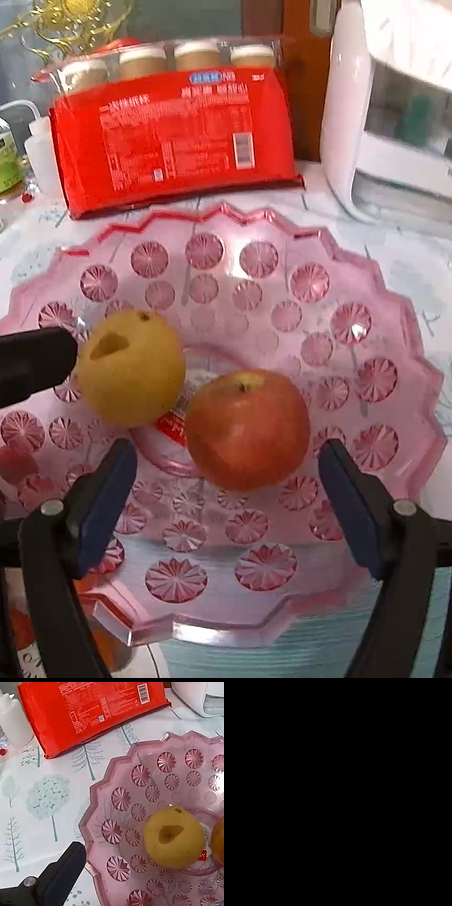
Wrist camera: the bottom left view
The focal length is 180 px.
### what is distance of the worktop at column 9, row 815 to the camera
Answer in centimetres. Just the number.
29.0

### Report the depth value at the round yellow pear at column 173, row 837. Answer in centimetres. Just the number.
17.4

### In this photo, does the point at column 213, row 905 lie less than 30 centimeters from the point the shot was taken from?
Yes.

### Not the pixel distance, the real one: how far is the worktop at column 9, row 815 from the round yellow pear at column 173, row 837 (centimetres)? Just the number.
27.6

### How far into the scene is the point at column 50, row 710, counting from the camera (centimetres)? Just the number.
26.8

